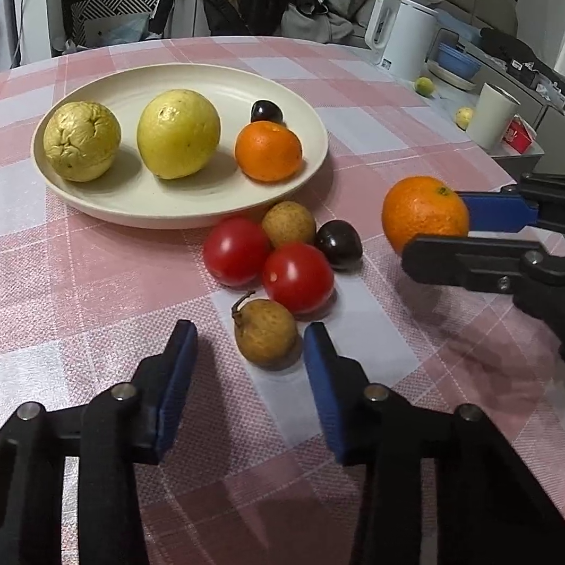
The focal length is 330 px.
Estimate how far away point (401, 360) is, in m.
0.136
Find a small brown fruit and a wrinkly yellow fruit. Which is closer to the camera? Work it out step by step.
Small brown fruit: at (264, 333), depth ~ 11.5 cm
Wrinkly yellow fruit: at (82, 140), depth ~ 14.9 cm
Depths: 11.5 < 14.9
Closer: small brown fruit
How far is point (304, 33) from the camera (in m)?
0.995
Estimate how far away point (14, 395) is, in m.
0.099
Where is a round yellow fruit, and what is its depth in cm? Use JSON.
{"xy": [178, 134], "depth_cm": 15.8}
